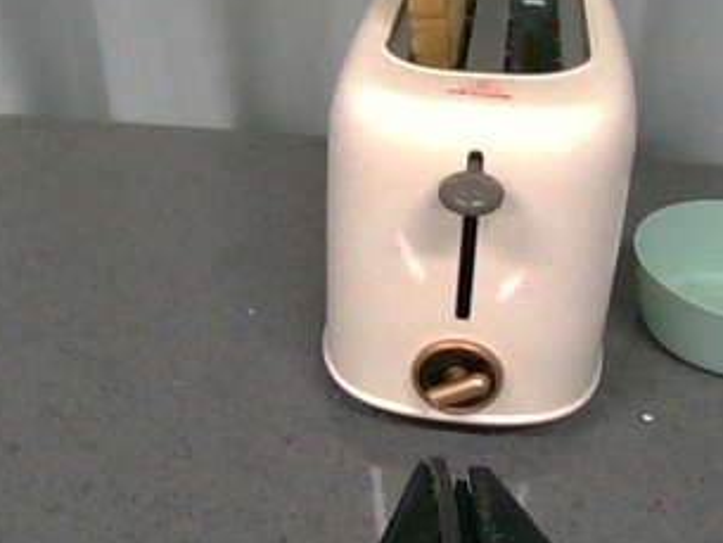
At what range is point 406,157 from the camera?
363mm

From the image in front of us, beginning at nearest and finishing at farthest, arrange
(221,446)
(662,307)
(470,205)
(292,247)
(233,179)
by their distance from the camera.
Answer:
(470,205) → (221,446) → (662,307) → (292,247) → (233,179)

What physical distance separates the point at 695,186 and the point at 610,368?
254mm

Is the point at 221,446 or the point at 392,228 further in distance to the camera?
the point at 221,446

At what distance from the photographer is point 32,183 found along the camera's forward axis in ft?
2.155

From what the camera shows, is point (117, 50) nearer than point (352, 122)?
No

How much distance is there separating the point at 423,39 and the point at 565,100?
7.9cm

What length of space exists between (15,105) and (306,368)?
40.6cm

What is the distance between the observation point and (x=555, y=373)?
16.21 inches

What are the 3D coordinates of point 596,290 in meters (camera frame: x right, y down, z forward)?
(0.099, 0.008, 0.399)

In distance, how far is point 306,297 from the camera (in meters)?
0.538

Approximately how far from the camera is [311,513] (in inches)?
15.65

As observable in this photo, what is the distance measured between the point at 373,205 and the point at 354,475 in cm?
12.3

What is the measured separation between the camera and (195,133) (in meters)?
0.732

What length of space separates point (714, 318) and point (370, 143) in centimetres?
20.2

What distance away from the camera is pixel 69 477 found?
41.4 centimetres

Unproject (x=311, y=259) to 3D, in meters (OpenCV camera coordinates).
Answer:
(-0.030, -0.007, 0.574)

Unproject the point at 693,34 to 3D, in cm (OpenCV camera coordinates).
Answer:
(23.1, -16.4, 66.0)

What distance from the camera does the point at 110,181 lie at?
2.171 feet

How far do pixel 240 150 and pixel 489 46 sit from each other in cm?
31.8

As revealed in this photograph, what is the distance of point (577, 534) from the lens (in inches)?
15.40

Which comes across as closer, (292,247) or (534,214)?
(534,214)

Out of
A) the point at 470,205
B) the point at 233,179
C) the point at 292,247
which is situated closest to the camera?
the point at 470,205
